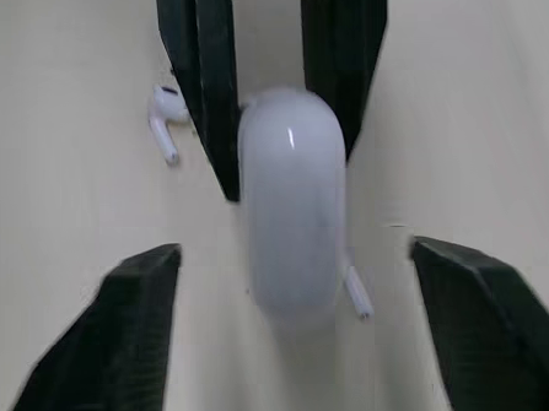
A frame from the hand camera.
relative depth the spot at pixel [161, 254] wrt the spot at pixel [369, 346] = -9.2 cm
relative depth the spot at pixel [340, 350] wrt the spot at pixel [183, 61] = 7.4 cm
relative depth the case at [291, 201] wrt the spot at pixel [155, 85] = -10.5 cm
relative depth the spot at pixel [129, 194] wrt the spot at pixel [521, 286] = 11.1 cm
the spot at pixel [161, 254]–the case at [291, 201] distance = 2.6 cm
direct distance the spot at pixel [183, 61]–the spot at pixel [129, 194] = 9.1 cm
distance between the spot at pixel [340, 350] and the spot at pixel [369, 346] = 1.1 cm
